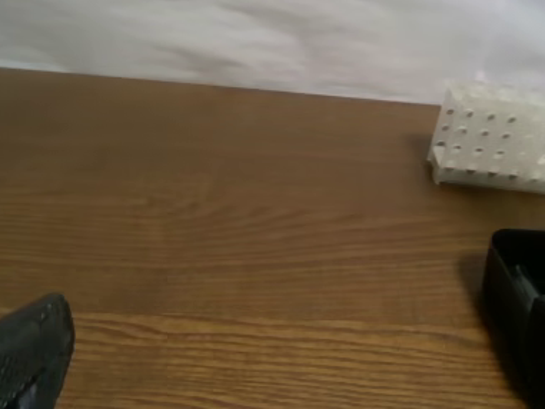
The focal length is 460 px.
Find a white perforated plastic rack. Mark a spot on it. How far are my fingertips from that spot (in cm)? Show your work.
Where the fingertips would meet: pixel (296, 324), depth ≈ 9.7 cm
White perforated plastic rack: pixel (522, 139), depth ≈ 46.9 cm
Ahead = object depth - fingertip depth = 46.9 - 9.7 = 37.2 cm
Right of the fingertips ≈ 23.0 cm
Down from the fingertips ≈ -5.0 cm
Straight-line distance = √(ahead² + right² + down²) = √(37.2² + 23.0² + (-5.0)²) = 44.0 cm
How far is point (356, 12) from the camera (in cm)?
58.9
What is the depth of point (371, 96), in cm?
64.9
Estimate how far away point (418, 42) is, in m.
0.61
